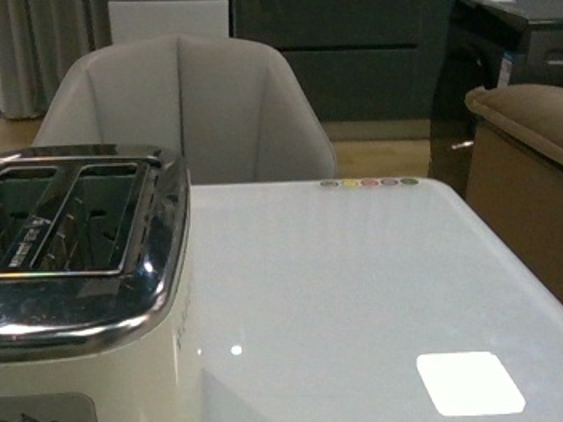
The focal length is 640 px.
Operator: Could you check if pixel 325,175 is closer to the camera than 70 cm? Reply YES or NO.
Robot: NO
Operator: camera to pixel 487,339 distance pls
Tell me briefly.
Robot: The distance from the camera to pixel 487,339 is 57.8 cm.
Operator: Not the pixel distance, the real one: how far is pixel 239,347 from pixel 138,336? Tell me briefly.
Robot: Going straight from pixel 239,347 to pixel 138,336 covers 30.1 cm.
